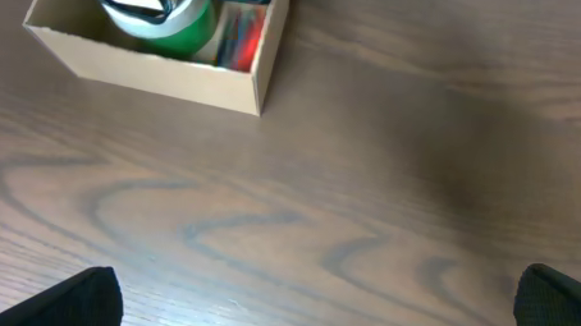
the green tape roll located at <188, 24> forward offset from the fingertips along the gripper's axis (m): 0.323
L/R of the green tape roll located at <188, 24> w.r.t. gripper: left
